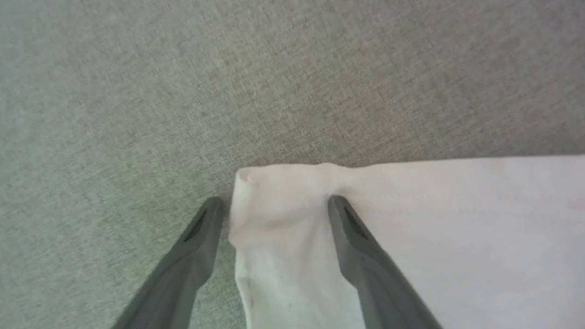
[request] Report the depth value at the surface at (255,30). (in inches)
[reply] It's about 4.3 inches away.
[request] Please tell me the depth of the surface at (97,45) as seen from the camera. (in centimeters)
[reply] Maybe 10.7 centimeters.
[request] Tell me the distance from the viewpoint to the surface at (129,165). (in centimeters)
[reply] The camera is 10.7 centimeters from the surface at (129,165).
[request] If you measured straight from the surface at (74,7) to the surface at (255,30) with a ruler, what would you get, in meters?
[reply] Around 0.076 meters.
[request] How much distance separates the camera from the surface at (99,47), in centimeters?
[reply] That's 10.8 centimeters.
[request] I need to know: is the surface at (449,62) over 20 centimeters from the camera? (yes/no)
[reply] no
